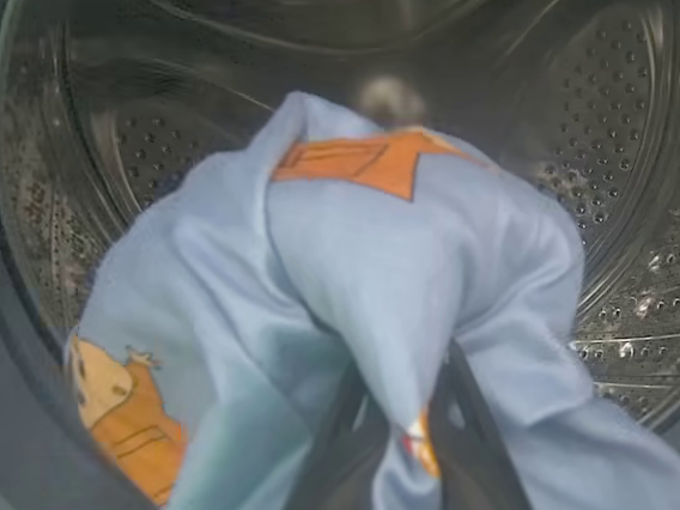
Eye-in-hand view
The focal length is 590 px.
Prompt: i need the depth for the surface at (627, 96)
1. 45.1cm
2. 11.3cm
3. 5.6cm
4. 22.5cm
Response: 1. 45.1cm

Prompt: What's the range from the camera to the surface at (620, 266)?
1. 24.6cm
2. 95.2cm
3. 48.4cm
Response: 3. 48.4cm

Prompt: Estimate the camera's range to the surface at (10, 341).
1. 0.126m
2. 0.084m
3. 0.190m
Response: 3. 0.190m

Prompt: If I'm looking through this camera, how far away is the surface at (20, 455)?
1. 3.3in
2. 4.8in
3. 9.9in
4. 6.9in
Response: 4. 6.9in

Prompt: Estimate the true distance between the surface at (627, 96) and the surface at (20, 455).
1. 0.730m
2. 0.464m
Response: 2. 0.464m

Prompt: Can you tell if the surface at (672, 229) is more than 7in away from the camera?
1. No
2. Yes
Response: 2. Yes

